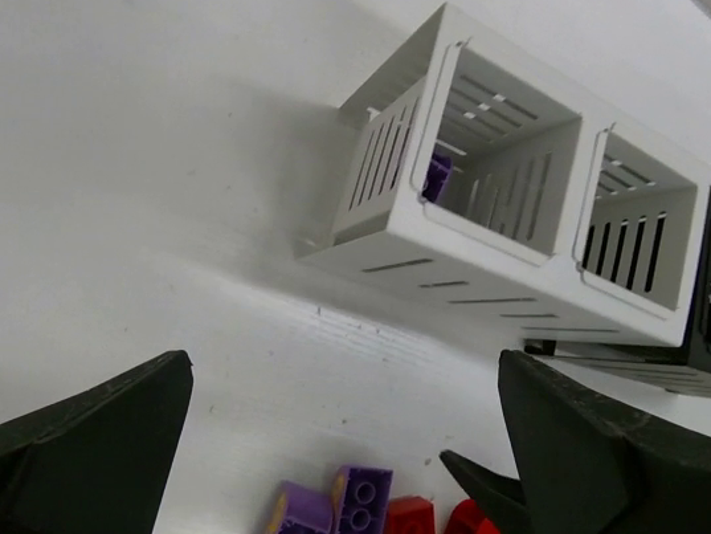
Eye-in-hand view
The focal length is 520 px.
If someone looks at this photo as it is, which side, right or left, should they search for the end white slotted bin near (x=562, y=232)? right
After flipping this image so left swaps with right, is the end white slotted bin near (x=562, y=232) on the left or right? left
